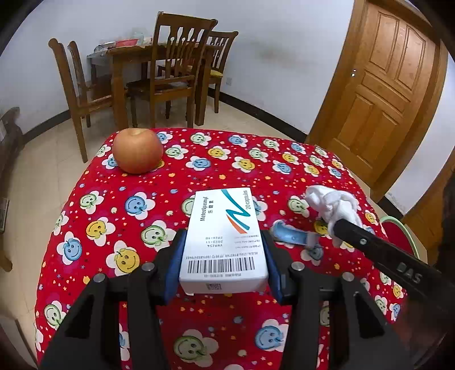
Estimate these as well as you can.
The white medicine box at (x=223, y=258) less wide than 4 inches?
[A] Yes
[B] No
A

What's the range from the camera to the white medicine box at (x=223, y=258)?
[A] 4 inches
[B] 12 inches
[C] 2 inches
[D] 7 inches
A

